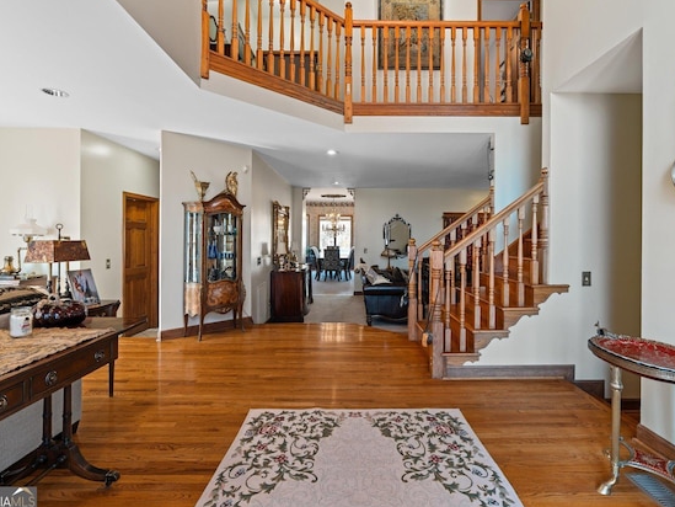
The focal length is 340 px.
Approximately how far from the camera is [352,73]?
428 cm

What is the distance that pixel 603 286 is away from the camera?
2.85 m

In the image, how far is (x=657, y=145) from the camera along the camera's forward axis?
6.09ft

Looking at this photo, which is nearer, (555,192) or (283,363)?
(555,192)

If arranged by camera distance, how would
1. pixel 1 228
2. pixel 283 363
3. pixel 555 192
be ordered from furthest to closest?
pixel 1 228 → pixel 283 363 → pixel 555 192

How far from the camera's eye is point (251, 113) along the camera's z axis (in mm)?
3384

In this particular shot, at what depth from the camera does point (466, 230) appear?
4.68 m

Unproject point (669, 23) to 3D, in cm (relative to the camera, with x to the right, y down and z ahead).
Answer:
(182, -125, 176)

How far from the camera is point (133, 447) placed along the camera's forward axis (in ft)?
6.75

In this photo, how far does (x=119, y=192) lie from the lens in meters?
4.64

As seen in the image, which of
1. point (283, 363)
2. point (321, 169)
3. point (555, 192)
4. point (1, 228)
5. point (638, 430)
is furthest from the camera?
point (321, 169)

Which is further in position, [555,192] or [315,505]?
[555,192]

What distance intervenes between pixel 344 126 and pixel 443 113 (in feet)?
3.76

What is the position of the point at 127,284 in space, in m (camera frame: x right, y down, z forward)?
(-2.91, 0.43, 4.86)

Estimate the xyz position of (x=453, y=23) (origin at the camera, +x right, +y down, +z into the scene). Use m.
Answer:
(1.33, -2.63, 3.80)

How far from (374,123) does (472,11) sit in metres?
2.75

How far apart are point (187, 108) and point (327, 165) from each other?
2.67 m

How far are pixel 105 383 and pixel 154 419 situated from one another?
2.98ft

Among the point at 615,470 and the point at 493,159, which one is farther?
the point at 493,159

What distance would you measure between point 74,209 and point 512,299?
4.82 m

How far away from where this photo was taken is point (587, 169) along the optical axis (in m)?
2.82

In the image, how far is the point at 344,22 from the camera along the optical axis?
12.7 feet

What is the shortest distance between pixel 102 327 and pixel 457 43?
5.23 meters
